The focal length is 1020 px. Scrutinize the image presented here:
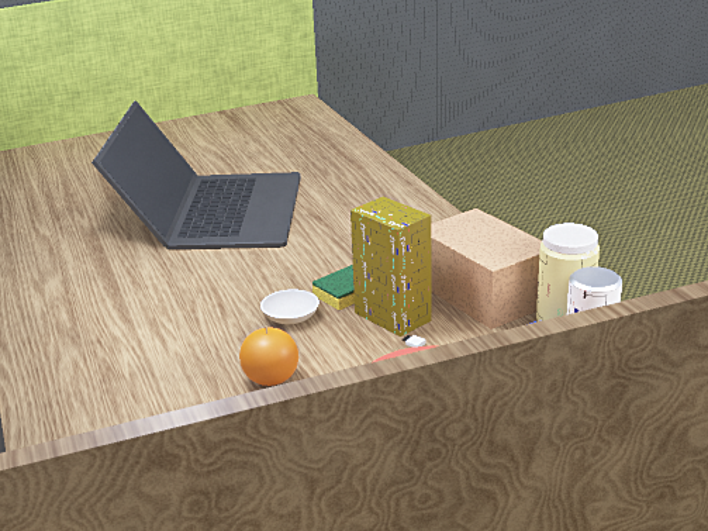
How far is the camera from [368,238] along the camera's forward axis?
1476 millimetres

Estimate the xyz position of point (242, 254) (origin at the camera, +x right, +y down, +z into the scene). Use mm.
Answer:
(-192, -20, 1761)

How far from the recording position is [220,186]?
78.73 inches

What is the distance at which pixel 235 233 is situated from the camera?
1.807 metres

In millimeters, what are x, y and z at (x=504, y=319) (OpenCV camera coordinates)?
(218, 78, 1515)

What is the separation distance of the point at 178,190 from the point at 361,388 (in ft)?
4.134

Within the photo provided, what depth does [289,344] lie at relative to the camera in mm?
1373

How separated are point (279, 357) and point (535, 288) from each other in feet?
1.348

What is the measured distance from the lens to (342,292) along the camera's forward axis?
1.571 meters

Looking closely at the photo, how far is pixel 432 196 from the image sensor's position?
1.941m

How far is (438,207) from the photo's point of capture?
1895 mm

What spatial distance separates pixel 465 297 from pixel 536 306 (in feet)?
0.340

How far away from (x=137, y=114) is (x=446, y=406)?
1334 millimetres

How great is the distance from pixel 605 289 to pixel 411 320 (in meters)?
0.285

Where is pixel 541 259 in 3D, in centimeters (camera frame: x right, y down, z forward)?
(26.1, -0.7, 146.8)

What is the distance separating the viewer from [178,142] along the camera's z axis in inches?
89.32

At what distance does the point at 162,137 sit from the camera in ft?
6.585
